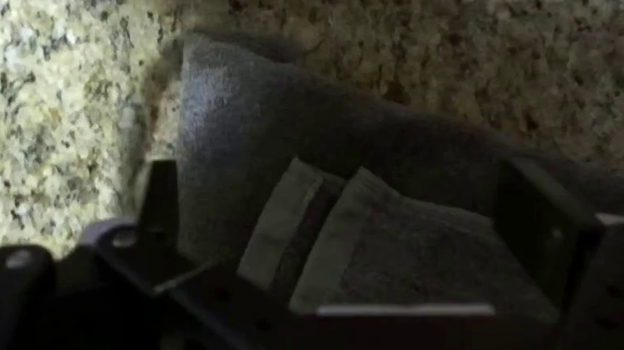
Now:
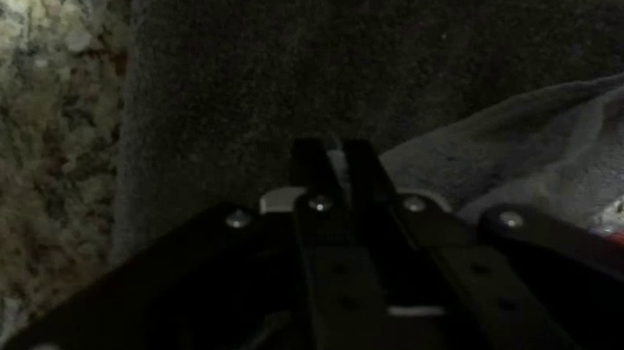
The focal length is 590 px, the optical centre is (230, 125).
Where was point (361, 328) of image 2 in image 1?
on the gripper
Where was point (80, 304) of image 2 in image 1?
on the gripper
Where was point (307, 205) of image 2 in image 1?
on the gripper
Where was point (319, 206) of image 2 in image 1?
on the gripper
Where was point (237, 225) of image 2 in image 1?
on the gripper
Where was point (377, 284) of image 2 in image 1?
on the gripper
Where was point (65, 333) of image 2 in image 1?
on the gripper
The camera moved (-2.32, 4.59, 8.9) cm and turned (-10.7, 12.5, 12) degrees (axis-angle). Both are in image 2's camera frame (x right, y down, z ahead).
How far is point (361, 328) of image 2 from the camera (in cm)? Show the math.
Match in image 1: it moves with the camera, so can't triangulate
Depth ≈ 8.2 cm
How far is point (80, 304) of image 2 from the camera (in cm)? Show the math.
Match in image 1: it moves with the camera, so can't triangulate
Depth ≈ 9.5 cm
